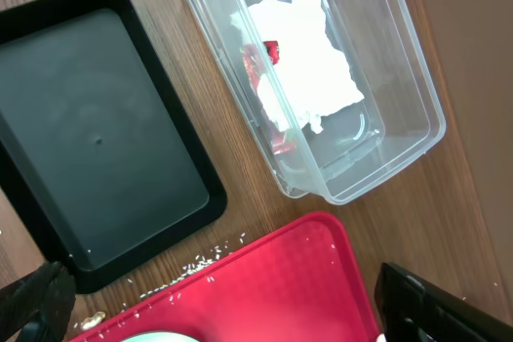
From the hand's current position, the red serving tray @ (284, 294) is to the right.
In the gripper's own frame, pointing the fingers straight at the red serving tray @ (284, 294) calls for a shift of 8 centimetres to the right and 26 centimetres down.
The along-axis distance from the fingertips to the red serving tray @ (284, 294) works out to 23 centimetres.
